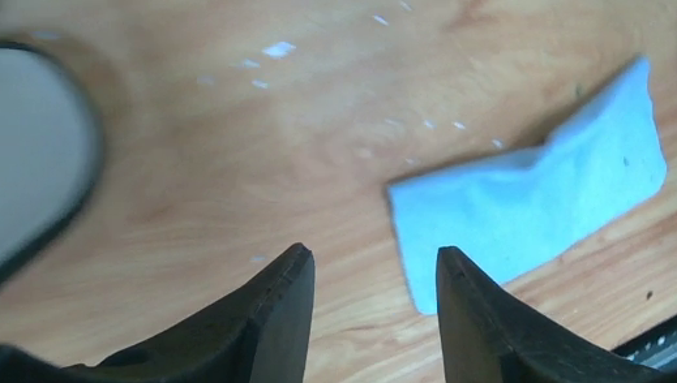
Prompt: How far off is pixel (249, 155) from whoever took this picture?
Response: 20.3 centimetres

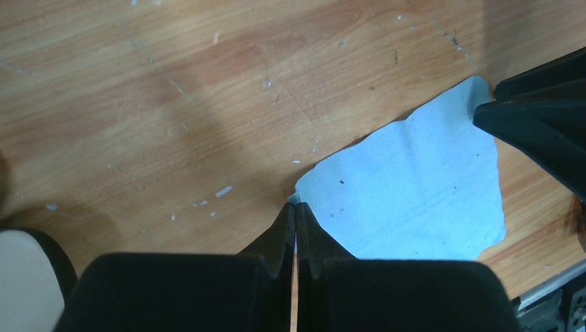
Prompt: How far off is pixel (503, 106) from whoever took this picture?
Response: 14.3 centimetres

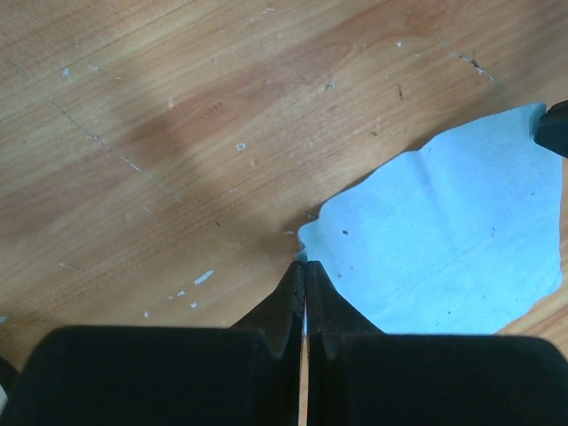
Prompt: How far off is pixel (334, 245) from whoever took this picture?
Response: 16.3 centimetres

